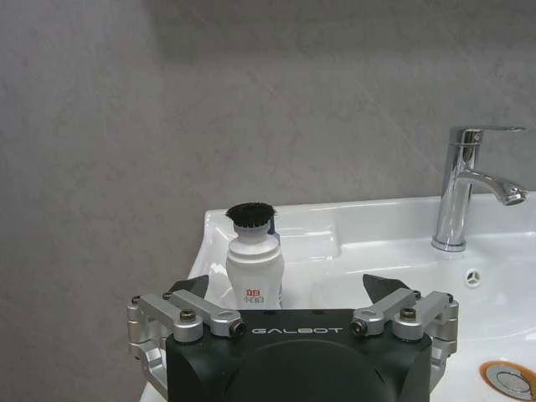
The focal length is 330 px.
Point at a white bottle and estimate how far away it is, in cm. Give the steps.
Position in the image: (255, 265)
Edges: (227, 255), (282, 255)
Span in the image = 282 − 227 = 55 px
Actual span ≈ 4.1 cm
Depth = focal length × actual span ÷ span in the image = 330 × 4.1 ÷ 55 = 24.6 cm
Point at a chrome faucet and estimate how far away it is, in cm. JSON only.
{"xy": [466, 185], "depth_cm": 49.2}
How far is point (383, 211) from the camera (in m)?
0.564
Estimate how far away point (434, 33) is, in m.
0.526
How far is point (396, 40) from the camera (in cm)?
52.4
